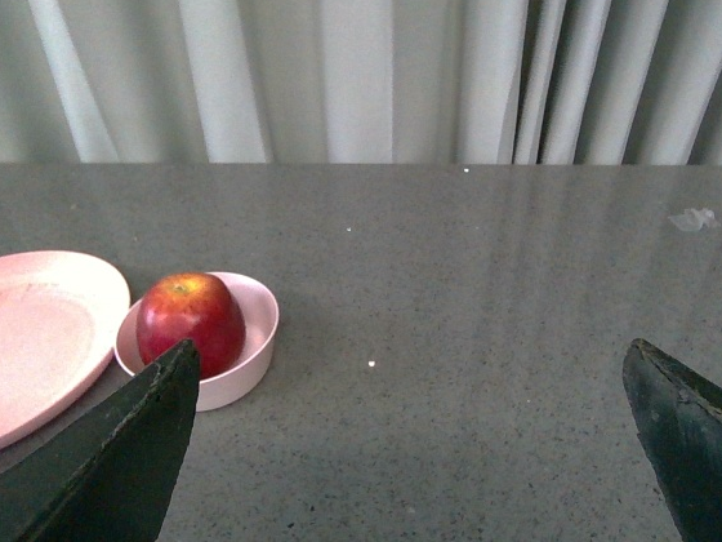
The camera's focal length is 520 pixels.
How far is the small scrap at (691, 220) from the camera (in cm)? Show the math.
Real span: about 5.5 cm
Opposite edges: (669, 220), (716, 220)
Span in pixels = 716 - 669 = 47 px
Distance from the camera = focal length * real span / span in pixels = 520 * 5.5 / 47 = 60.9 cm
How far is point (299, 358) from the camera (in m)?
0.409
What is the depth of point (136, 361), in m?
0.374
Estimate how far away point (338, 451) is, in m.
0.340
